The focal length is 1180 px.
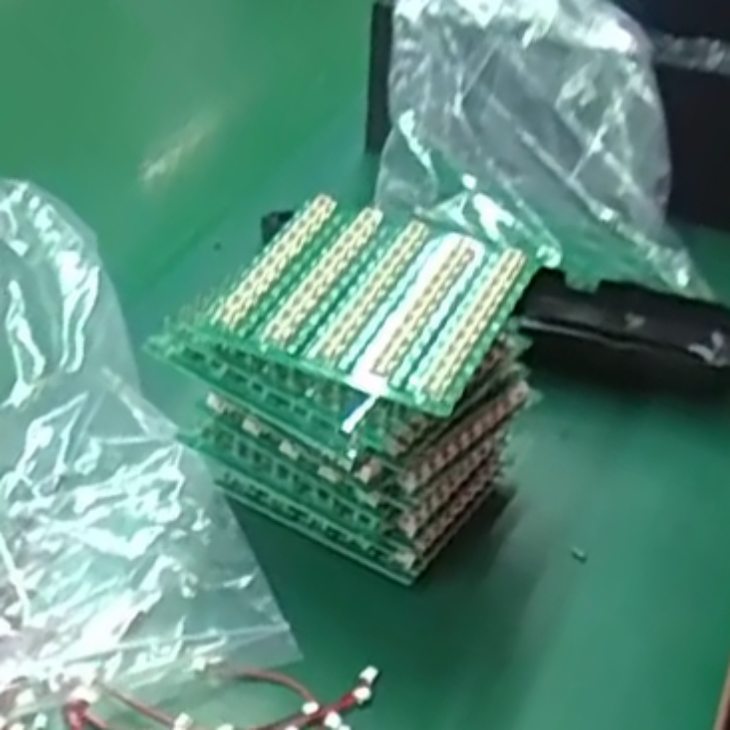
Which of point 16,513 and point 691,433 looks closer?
point 16,513

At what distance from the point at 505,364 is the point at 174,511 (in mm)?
136

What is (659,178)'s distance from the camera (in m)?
0.59

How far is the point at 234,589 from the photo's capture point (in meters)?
0.42

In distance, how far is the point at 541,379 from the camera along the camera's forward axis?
0.53 meters

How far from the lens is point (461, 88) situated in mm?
618

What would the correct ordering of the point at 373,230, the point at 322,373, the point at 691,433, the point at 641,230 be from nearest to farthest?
the point at 322,373 < the point at 373,230 < the point at 691,433 < the point at 641,230

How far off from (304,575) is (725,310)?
24.5 cm

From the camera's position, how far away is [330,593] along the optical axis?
1.383ft

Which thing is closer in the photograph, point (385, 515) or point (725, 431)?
point (385, 515)

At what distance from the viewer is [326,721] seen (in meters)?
0.38

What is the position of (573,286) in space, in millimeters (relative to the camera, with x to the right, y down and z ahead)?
(101, -38, 570)

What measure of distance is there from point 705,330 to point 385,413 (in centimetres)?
22.9

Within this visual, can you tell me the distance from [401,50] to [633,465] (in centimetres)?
27.2

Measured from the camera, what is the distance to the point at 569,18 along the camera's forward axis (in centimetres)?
61.4

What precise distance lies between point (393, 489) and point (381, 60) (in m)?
0.32

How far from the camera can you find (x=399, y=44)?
2.104 ft

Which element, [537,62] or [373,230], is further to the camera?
[537,62]

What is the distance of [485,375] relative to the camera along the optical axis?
42.3cm

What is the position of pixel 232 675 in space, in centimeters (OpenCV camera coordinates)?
(-4.4, 10.4, 39.2)

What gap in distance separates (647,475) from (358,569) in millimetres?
138

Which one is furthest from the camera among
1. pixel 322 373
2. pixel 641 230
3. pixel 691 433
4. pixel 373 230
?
pixel 641 230

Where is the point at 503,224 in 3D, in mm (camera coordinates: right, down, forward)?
(68, -69, 586)
